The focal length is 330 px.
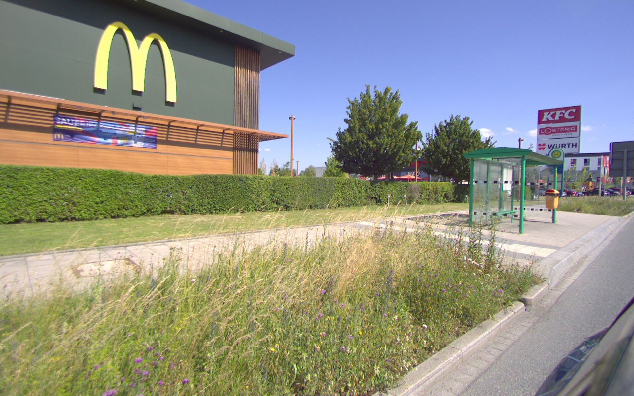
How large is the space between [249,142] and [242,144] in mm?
426

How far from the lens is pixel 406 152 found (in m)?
17.3

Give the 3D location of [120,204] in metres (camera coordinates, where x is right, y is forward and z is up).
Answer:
(-5.67, 9.64, -0.30)

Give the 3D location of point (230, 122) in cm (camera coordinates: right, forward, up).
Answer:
(-463, 1852, 390)

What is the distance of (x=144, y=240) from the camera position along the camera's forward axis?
22.0ft

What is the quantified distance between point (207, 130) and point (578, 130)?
3458 inches

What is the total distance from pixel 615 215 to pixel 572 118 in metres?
75.6

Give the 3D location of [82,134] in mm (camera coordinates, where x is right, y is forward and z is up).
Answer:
(-9725, 13833, 2424)

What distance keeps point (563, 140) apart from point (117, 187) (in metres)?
93.3

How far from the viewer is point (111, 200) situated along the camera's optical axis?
9495 mm

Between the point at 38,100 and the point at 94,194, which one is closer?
the point at 94,194

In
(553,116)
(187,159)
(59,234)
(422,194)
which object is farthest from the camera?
(553,116)

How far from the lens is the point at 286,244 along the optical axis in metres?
6.92

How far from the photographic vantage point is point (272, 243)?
697 centimetres

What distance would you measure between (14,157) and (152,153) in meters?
4.93

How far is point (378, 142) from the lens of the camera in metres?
17.0

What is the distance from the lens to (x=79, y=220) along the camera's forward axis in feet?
29.8

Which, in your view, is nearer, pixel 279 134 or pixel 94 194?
pixel 94 194

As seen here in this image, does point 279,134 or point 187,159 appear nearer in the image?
point 187,159

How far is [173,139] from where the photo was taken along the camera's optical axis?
16.4m

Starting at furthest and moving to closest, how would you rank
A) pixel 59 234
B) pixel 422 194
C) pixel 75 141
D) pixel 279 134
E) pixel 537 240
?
pixel 422 194, pixel 279 134, pixel 75 141, pixel 537 240, pixel 59 234

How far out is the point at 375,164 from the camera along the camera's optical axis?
17848 millimetres

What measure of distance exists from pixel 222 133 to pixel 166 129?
2.97m
